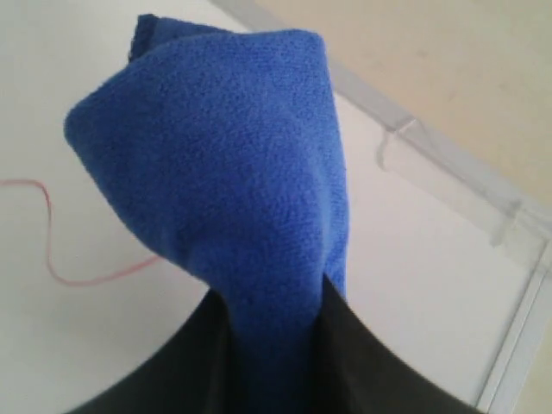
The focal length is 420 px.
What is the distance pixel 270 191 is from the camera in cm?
8.6

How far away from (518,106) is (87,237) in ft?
0.784

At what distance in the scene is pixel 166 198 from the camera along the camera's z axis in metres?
0.090

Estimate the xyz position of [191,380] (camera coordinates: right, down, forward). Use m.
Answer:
(-0.013, 0.030, 0.066)

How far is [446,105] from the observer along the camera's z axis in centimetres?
23.8

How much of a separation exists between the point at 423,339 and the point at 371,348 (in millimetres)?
132

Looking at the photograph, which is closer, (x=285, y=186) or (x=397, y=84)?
(x=285, y=186)

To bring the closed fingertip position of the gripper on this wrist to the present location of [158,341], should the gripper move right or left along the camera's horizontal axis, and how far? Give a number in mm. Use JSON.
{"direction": "left", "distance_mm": 47}

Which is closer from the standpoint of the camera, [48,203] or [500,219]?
[48,203]

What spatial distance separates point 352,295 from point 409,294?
2.7 centimetres

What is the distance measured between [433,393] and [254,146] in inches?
2.11

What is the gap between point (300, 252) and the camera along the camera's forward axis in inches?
3.39

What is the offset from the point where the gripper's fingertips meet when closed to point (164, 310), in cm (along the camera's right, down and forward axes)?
(-4.6, 1.9, 5.8)

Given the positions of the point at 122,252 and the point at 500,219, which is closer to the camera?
the point at 122,252

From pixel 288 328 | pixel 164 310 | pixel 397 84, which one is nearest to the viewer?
pixel 288 328

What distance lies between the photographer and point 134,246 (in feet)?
0.609

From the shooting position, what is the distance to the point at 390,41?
249 millimetres

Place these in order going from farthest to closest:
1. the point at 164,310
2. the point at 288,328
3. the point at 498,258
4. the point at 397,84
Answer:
the point at 397,84, the point at 498,258, the point at 164,310, the point at 288,328

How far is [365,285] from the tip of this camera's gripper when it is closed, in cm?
8.6

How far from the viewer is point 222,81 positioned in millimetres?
90

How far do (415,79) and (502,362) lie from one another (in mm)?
150

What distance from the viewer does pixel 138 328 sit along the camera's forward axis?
0.572ft

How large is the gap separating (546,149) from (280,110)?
208 millimetres

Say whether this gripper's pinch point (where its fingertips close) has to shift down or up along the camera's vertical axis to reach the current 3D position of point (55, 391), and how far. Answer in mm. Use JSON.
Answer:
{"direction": "down", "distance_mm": 45}

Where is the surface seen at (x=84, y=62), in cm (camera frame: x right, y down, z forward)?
(-9.5, -6.3, 21.4)

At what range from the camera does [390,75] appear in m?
0.240

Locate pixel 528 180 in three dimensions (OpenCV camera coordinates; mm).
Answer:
(134, -4, 227)
